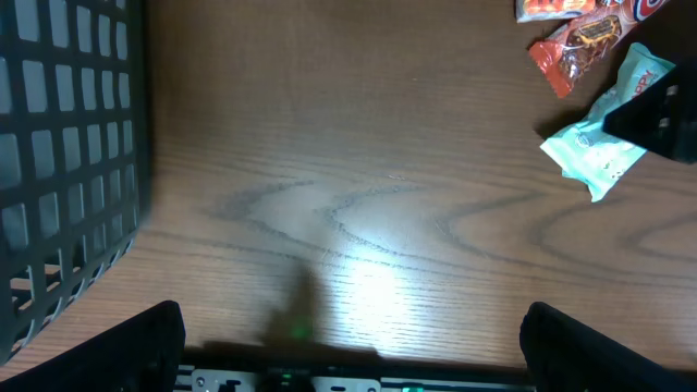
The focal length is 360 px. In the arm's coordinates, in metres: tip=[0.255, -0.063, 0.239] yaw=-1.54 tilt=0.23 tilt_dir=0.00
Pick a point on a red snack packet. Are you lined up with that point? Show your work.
Red snack packet: pixel (564, 54)
Going straight down, the gripper lands at: (348, 172)
Error right in the image ≈ 0.182 m
Error up in the image ≈ 0.104 m
Image right, in the arm's axes = (cos(yaw), sin(yaw)) = (cos(-1.54), sin(-1.54)) = (0.031, -1.000)
Image up, in the arm's axes = (-sin(yaw), cos(yaw)) = (1.000, 0.031)
Move = error right · image right + error up · image up = 0.182 · (0.031, -1.000) + 0.104 · (1.000, 0.031) = (0.110, -0.179) m
New position = tip + move = (0.255, -0.063) + (0.110, -0.179) = (0.365, -0.242) m
Distance to move = √(0.110² + (-0.179)²) = 0.210 m
Lined up (within 0.02 m)? 0.210 ≥ 0.02, so no
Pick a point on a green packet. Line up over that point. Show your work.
Green packet: pixel (594, 156)
Going straight down, the gripper lands at: (348, 172)
Error right in the image ≈ 0.211 m
Error up in the image ≈ 0.021 m
Image right, in the arm's axes = (cos(yaw), sin(yaw)) = (cos(-1.54), sin(-1.54)) = (0.031, -1.000)
Image up, in the arm's axes = (-sin(yaw), cos(yaw)) = (1.000, 0.031)
Move = error right · image right + error up · image up = 0.211 · (0.031, -1.000) + 0.021 · (1.000, 0.031) = (0.028, -0.210) m
New position = tip + move = (0.255, -0.063) + (0.028, -0.210) = (0.283, -0.273) m
Distance to move = √(0.028² + (-0.210)²) = 0.212 m
Already lined up (within 0.02 m)? 0.212 ≥ 0.02, so no
